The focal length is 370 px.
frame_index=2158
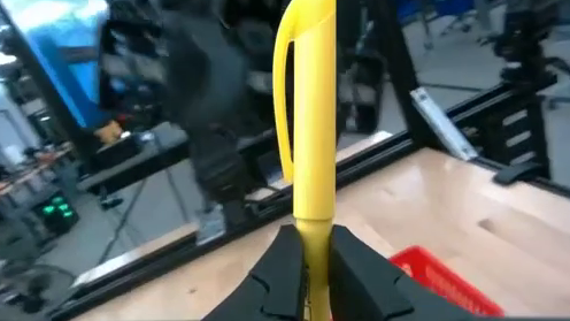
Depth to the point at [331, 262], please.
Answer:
about 9.0 cm
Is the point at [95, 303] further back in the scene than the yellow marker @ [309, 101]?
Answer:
yes
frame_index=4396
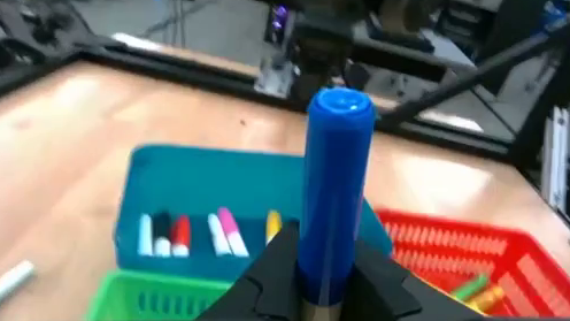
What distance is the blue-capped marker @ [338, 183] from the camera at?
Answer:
about 6.7 cm
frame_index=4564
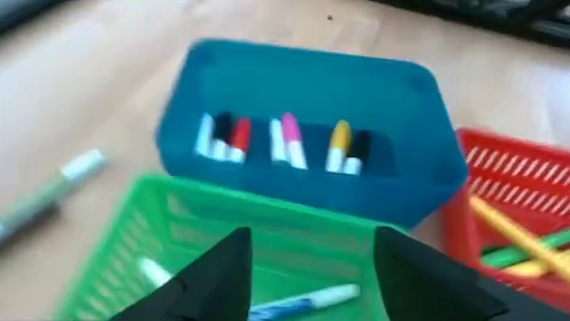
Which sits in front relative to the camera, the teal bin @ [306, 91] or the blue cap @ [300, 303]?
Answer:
the blue cap
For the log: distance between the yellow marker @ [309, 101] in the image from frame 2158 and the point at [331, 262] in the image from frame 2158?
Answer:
about 4.1 cm
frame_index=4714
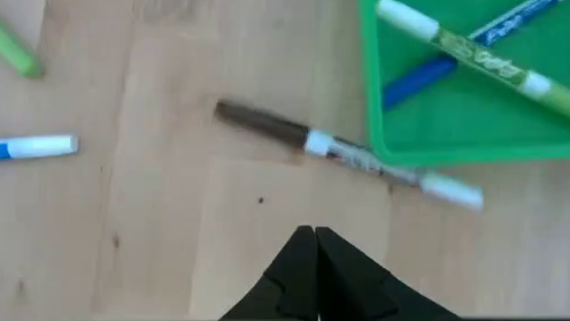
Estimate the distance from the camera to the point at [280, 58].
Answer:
about 18.6 cm
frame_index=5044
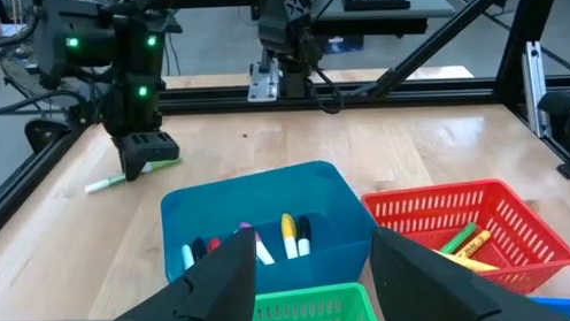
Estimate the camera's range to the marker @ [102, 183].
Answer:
about 49.4 cm
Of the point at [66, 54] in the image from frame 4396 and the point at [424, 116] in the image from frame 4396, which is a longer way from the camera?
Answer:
the point at [424, 116] in the image from frame 4396
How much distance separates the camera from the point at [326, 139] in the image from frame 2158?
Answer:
about 9.8 cm
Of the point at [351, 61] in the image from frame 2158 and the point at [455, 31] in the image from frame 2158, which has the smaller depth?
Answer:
the point at [351, 61] in the image from frame 2158
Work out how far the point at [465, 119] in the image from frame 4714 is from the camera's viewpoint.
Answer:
about 18.5 cm
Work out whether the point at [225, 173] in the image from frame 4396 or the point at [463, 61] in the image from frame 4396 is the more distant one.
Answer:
the point at [463, 61] in the image from frame 4396
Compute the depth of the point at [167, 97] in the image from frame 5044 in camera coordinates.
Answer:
about 68.7 cm
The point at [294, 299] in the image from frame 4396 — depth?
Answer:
about 6.8 cm
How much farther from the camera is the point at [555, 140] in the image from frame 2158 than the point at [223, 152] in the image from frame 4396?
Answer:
164.8 cm
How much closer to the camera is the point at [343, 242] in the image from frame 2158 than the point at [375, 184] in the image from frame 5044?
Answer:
38.6 cm
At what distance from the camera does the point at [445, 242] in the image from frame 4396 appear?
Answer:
about 32.7 cm
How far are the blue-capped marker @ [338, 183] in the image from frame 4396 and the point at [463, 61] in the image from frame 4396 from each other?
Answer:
about 93.5 cm
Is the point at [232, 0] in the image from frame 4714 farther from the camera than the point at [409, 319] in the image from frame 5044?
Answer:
yes
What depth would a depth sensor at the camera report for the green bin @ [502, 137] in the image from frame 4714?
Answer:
about 18.5 cm
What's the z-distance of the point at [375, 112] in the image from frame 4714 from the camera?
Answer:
about 13.2 cm
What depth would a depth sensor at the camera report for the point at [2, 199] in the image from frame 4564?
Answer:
about 24.3 cm
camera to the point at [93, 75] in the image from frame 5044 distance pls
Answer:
about 40.1 cm
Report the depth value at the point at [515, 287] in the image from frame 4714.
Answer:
about 18.2 cm
